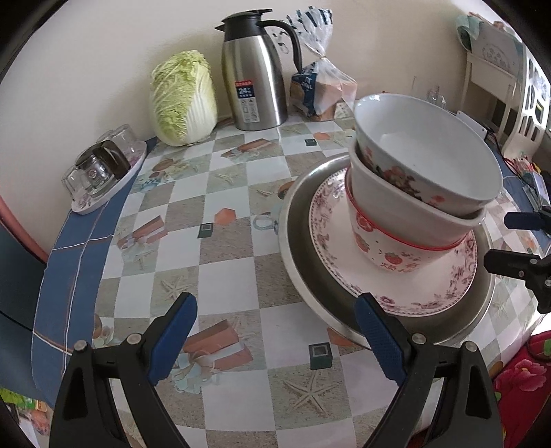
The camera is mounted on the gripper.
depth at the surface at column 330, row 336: 7 in
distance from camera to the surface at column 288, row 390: 6 in
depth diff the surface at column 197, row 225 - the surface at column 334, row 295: 5 in
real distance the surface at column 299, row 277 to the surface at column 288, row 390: 4 in
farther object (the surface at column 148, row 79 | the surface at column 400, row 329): The surface at column 148, row 79
